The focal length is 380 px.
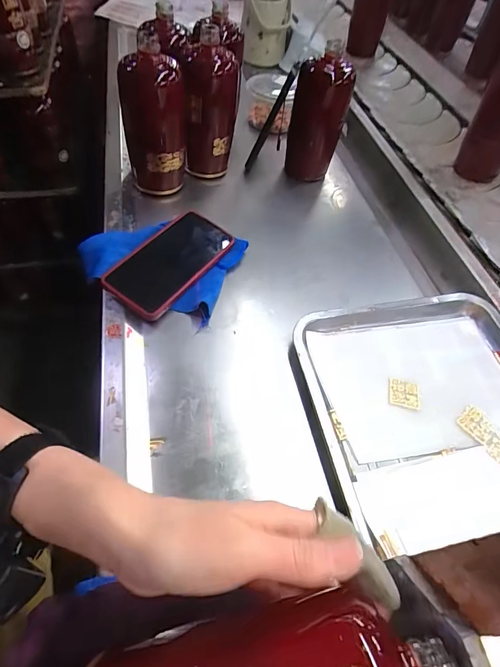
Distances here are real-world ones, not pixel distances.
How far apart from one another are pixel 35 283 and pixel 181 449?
93.4cm

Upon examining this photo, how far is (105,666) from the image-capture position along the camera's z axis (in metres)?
0.208

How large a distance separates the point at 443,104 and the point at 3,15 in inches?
33.55

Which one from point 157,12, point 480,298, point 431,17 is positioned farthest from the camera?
point 431,17

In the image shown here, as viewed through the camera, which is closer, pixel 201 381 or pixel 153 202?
pixel 201 381

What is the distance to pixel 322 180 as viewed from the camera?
67.4cm

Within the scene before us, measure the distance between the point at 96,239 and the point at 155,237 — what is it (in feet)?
0.234

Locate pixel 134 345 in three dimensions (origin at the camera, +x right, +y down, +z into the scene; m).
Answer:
(-0.126, 0.013, 0.417)

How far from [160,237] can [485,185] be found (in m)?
0.572

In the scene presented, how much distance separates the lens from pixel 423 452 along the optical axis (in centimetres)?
37.8

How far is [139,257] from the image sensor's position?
47.0 centimetres

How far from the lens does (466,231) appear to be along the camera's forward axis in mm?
568

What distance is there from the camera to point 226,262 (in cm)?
49.7

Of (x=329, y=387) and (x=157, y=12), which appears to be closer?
(x=329, y=387)

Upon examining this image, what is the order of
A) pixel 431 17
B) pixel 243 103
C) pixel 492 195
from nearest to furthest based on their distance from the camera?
pixel 492 195 < pixel 243 103 < pixel 431 17

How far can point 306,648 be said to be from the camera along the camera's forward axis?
0.630 feet

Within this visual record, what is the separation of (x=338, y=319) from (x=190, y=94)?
394 millimetres

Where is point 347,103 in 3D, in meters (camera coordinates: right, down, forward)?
(0.154, -0.363, 0.602)

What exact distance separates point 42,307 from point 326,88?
37.50 inches

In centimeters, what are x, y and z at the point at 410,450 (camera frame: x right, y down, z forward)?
(15.9, 11.6, 37.9)

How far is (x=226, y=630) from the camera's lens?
0.207 meters

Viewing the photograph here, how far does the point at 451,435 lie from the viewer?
390 millimetres

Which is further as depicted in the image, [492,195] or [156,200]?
[492,195]
